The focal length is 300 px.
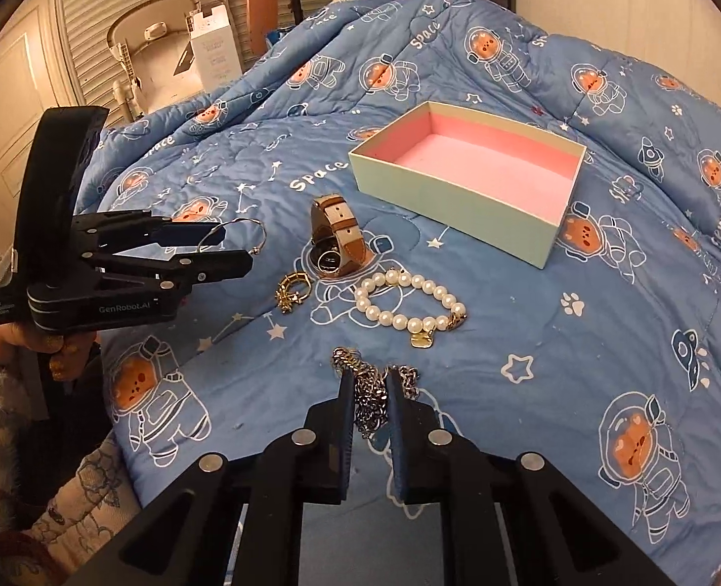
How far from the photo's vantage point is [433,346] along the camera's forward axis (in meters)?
0.182

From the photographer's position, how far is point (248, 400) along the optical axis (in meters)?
0.165

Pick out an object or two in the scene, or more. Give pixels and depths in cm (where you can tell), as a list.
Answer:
- quilt [567, 376]: 15.4 cm
- silver chain [369, 401]

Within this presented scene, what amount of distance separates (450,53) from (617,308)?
1.587 ft

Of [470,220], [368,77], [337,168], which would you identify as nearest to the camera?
[470,220]

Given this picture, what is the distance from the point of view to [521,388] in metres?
0.155

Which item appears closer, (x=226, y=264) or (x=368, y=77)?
(x=226, y=264)

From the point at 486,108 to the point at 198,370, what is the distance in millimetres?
521

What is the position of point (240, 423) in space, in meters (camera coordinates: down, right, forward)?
(0.075, -0.070, 0.155)

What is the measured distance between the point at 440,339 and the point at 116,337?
26.3 cm

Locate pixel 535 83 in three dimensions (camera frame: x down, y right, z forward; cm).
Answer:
(-34.4, 28.1, 34.5)

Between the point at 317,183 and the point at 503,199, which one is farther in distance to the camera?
the point at 317,183

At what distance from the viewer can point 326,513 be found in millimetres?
120

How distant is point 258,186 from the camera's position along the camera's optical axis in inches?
12.92

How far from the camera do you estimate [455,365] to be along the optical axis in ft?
0.561

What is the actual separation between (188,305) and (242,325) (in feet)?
0.184

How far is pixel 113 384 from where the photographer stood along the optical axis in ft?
0.569

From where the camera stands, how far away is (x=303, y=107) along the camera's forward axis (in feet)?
1.582
